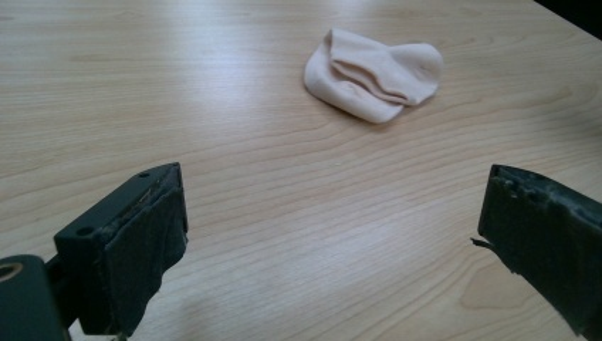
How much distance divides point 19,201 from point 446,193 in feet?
0.735

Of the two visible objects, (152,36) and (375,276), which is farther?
(152,36)

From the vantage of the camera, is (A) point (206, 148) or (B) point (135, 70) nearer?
(A) point (206, 148)

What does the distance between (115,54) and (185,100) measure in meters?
0.066

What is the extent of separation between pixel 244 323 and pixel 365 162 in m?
0.116

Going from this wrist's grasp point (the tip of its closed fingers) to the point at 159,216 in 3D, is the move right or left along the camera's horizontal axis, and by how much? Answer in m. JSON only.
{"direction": "left", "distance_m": 0.045}

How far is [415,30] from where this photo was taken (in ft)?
1.106

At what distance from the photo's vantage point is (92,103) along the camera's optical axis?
0.182 m

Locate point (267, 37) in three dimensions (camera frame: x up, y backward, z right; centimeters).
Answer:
(11.5, -26.6, -2.9)

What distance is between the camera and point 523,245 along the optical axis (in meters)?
0.077

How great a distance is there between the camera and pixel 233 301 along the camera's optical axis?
5.08 inches

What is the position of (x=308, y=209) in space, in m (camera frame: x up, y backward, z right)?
(-0.021, -0.165, 0.004)

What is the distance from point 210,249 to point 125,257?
3.11 inches

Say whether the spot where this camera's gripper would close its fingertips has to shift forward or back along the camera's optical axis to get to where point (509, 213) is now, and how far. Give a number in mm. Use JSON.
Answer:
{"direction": "back", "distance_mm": 33}

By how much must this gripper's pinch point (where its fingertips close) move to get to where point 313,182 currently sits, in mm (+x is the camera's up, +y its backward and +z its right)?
(1, -63, -3)

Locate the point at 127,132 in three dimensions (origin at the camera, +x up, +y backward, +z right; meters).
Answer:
(0.021, -0.173, -0.098)

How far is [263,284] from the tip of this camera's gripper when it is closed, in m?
0.055

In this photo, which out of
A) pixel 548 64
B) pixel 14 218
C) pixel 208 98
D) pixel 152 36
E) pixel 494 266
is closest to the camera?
pixel 14 218

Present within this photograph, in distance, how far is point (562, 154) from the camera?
24.4 cm

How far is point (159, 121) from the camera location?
0.599 ft

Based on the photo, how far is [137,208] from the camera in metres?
0.069

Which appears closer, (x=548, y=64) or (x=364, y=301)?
(x=364, y=301)

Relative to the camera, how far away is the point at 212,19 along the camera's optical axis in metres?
0.268

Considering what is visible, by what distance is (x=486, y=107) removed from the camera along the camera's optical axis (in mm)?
266

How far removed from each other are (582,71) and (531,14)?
155 millimetres

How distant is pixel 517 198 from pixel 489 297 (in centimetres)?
10.2

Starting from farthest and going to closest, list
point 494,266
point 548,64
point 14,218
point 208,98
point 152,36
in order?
point 548,64
point 152,36
point 208,98
point 494,266
point 14,218
